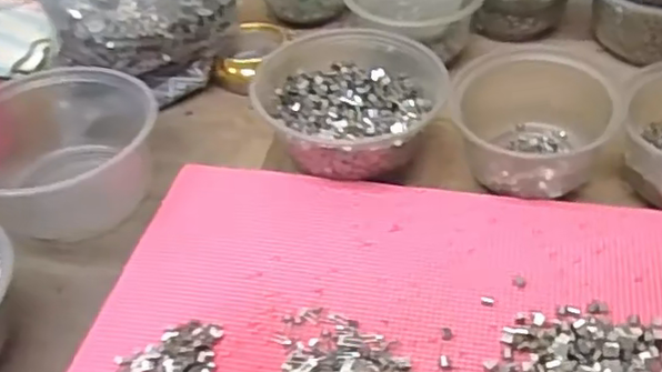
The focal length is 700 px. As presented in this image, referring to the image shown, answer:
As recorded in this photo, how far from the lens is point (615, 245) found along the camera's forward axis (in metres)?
0.430

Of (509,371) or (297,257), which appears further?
(297,257)

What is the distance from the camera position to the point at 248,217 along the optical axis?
475 millimetres

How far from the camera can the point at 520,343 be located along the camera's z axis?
14.92 inches

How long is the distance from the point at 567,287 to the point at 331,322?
0.143m

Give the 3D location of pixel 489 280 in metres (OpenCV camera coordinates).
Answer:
(0.096, 0.057, 0.417)

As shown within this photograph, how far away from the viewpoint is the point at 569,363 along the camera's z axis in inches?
14.30

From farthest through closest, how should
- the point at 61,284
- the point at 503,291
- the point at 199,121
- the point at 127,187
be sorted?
the point at 199,121 → the point at 127,187 → the point at 61,284 → the point at 503,291

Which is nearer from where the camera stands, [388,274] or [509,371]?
[509,371]

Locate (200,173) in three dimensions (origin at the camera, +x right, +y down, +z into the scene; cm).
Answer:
(-9.3, -0.7, 51.3)

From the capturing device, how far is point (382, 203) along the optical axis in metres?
0.476

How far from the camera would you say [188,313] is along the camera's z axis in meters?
0.415

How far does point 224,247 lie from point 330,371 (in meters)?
0.122

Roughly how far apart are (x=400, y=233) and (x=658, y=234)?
163 millimetres

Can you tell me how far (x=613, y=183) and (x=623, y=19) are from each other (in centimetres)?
15.5

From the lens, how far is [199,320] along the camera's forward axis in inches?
16.16

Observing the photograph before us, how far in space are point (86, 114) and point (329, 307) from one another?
28.1 centimetres

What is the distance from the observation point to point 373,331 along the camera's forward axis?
0.396 metres

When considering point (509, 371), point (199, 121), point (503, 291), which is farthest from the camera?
point (199, 121)

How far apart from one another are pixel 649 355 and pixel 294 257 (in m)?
0.216

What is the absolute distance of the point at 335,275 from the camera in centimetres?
43.1

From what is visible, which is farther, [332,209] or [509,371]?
[332,209]

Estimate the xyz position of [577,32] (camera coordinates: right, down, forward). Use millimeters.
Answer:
(220, -135, 629)
